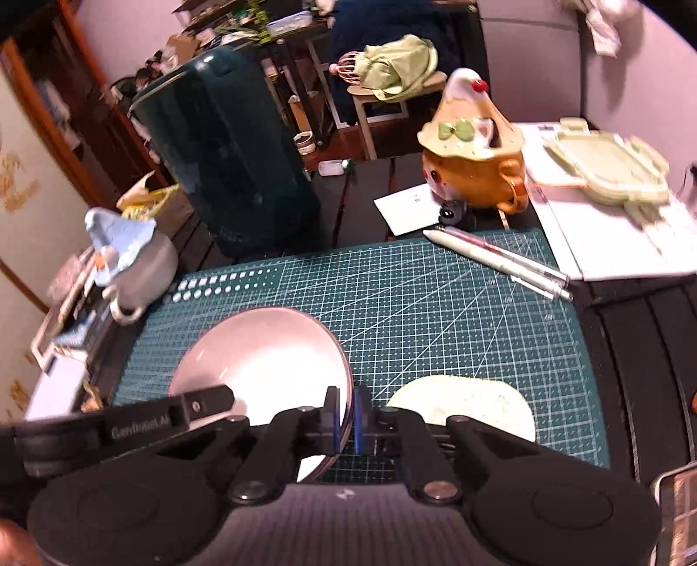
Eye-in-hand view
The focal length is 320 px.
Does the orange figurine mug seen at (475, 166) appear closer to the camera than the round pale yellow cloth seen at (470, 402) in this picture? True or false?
false
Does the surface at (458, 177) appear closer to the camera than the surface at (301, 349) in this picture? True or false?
false
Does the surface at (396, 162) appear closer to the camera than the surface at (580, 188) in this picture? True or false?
false
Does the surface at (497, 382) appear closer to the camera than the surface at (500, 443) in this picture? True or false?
false
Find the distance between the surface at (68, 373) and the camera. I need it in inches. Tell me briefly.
That's 13.1 inches.
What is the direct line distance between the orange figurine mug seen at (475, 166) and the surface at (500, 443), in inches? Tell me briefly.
Around 10.0 inches, point to point.
